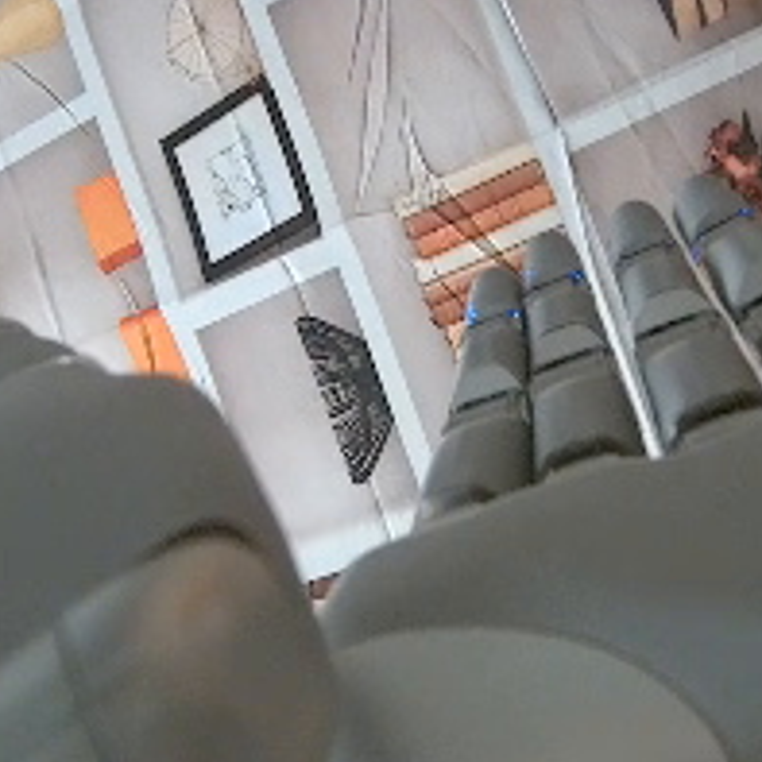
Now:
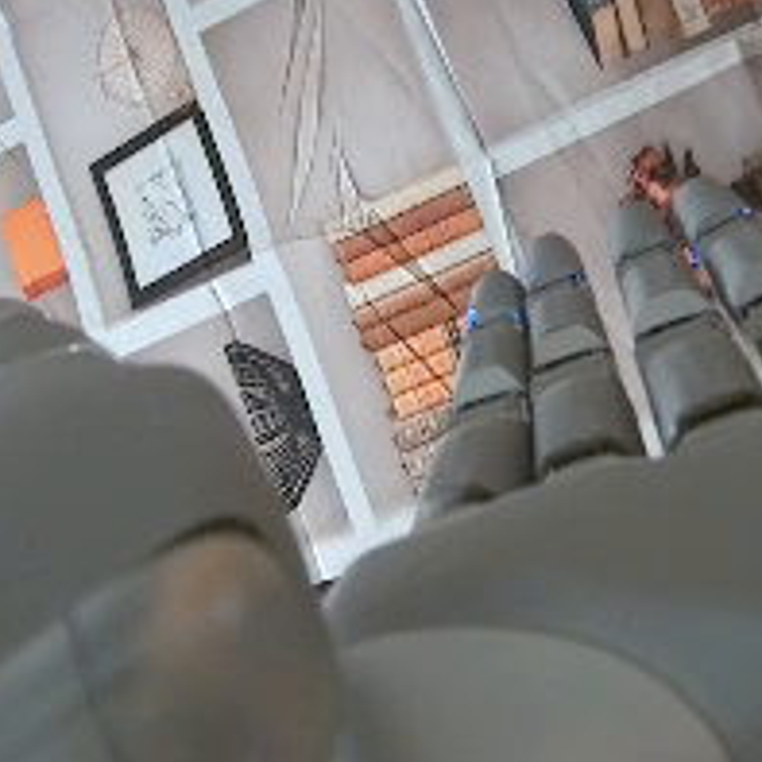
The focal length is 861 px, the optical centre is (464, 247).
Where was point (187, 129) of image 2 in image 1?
[256, 104]
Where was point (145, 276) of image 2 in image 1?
[216, 251]
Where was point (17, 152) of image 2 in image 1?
[90, 127]
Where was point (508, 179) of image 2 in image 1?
[581, 154]
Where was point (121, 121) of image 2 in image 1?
[191, 96]
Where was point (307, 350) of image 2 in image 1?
[377, 323]
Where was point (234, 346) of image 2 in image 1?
[304, 319]
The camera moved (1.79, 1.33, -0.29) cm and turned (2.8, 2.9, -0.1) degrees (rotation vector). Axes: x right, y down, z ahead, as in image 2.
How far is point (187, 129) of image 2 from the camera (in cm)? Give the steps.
In image 1: (256, 104)
Lens distortion: small, but non-square pixels can throw off triangulation
Estimated depth ≈ 60.3 cm
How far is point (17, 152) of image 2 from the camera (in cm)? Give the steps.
In image 1: (90, 127)
Lens distortion: small, but non-square pixels can throw off triangulation
Estimated depth ≈ 63.5 cm
